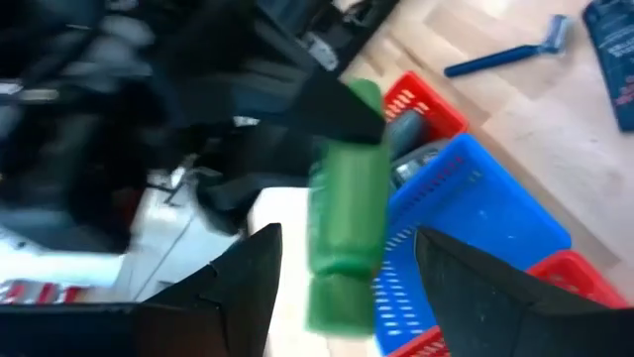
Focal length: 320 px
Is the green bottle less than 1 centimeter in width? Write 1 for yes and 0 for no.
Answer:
0
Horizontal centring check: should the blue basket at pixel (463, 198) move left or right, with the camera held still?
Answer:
Left.
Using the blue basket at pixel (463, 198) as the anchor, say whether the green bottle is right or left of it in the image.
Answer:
Left.
